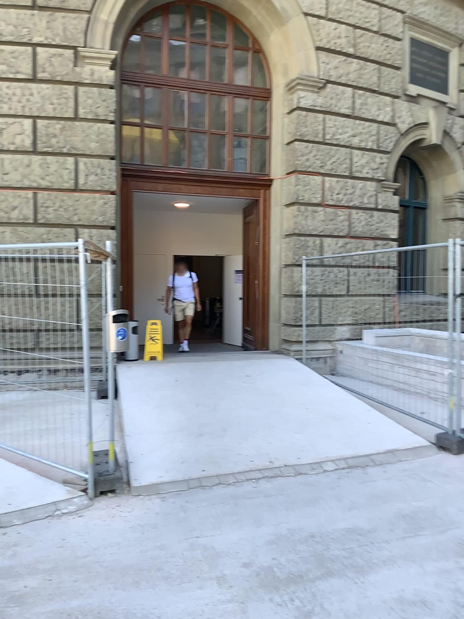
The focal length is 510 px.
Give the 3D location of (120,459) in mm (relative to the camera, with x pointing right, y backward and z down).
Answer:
(-971, -4531, 1381)

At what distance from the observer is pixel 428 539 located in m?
3.22

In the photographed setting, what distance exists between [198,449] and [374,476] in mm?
1567

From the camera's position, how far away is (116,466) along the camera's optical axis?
4.12 metres

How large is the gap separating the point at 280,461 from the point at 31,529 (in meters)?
2.07

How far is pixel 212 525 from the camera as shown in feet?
11.4

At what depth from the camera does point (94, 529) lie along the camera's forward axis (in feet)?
11.3

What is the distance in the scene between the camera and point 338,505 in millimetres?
3736

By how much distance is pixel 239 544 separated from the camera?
321 cm

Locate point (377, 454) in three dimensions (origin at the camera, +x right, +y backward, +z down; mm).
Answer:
(1338, -4711, 1391)

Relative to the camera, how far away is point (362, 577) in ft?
9.28

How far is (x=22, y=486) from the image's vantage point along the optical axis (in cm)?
400

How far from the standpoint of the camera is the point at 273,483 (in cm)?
419

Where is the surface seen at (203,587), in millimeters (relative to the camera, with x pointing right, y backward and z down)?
(-152, -2783, 1541)
